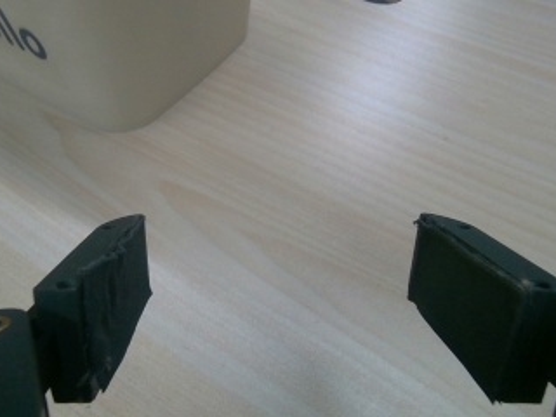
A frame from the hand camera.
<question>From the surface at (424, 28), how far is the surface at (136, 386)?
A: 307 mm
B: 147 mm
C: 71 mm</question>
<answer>A</answer>
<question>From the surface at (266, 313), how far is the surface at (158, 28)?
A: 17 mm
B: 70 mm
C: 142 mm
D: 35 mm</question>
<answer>C</answer>
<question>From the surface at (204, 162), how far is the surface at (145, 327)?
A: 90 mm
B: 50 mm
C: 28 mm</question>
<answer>A</answer>
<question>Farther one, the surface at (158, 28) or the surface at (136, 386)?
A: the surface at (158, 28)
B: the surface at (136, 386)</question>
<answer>A</answer>
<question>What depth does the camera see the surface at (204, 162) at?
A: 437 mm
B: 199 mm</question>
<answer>B</answer>
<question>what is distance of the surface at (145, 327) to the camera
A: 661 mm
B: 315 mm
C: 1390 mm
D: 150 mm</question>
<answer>D</answer>
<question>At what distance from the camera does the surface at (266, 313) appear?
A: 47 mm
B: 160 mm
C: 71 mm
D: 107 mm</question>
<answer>B</answer>
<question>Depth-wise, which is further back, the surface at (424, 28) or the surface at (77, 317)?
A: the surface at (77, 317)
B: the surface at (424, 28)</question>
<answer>B</answer>
